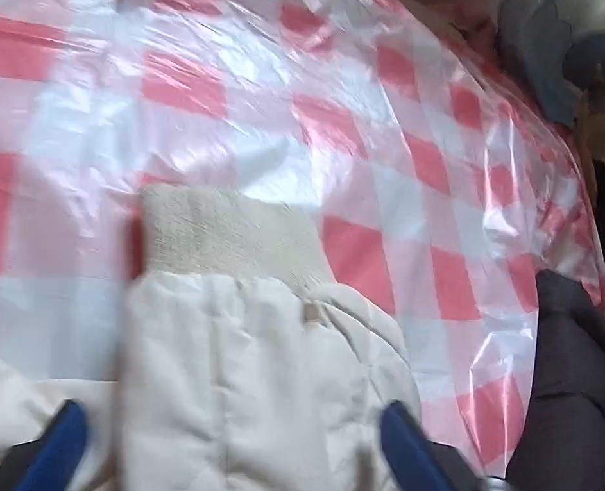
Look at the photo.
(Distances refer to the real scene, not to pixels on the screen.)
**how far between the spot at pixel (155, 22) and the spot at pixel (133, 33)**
It comes to 2.6 cm.

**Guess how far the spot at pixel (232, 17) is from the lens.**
Somewhere near 28.2 cm.

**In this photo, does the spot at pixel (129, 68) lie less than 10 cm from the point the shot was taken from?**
no

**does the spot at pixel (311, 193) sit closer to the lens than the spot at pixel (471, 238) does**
yes

